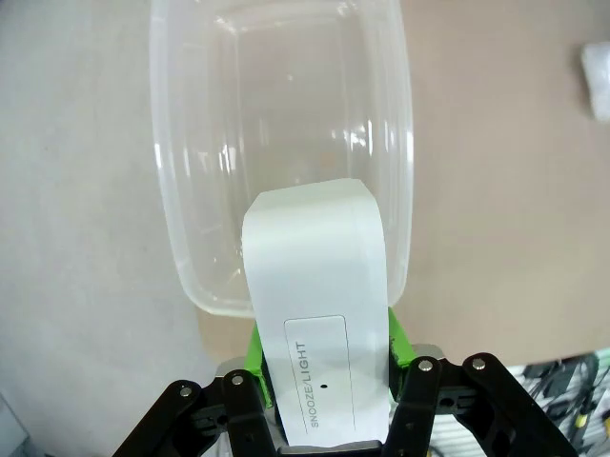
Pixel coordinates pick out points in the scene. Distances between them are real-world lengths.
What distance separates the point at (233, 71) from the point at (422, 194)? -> 24.8cm
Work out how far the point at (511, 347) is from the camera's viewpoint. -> 40.7cm
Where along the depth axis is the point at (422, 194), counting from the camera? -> 36.2cm
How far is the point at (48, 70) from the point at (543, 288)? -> 191.3cm
